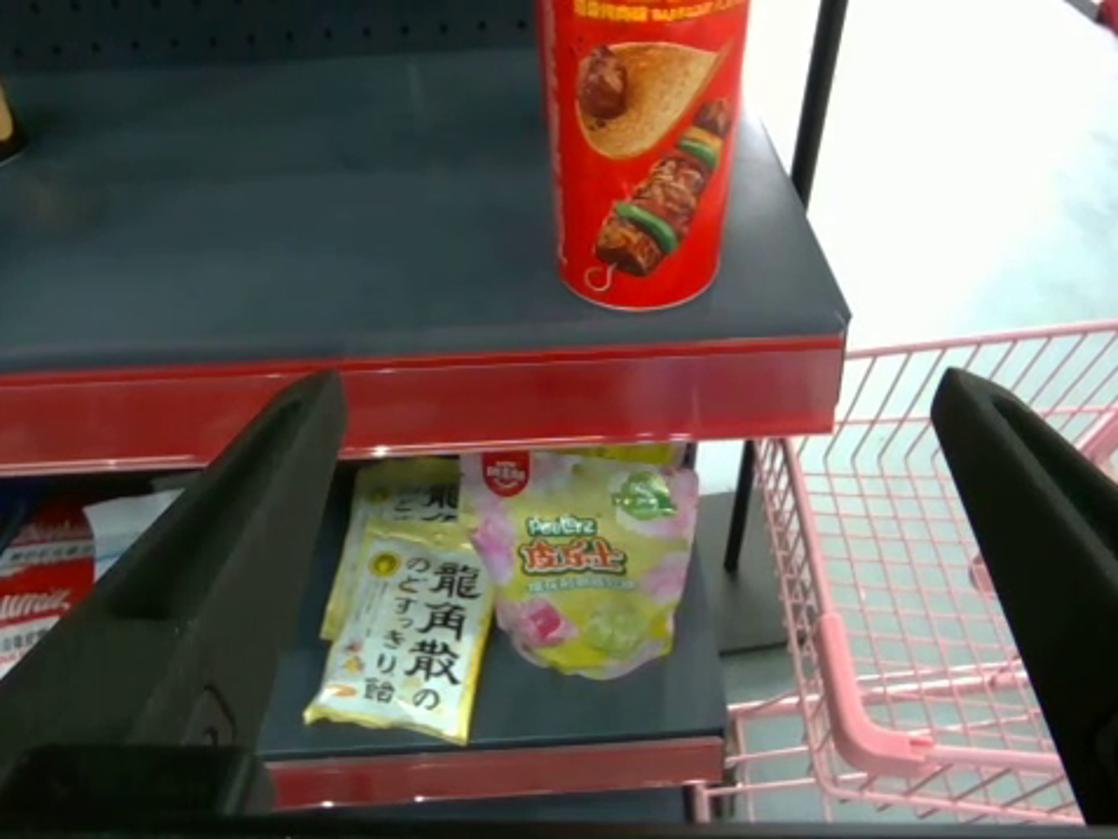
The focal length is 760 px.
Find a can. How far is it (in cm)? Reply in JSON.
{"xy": [643, 57], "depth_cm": 22.6}
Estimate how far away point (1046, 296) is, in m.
1.829
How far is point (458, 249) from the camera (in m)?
0.331
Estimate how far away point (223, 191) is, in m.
0.368
